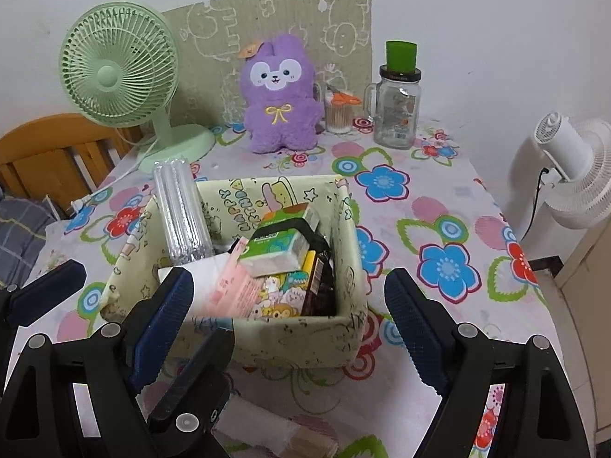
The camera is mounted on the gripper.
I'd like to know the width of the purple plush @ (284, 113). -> I'd say 12.0 centimeters.
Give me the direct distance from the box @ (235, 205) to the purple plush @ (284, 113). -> Straight line: 23.6 centimeters.
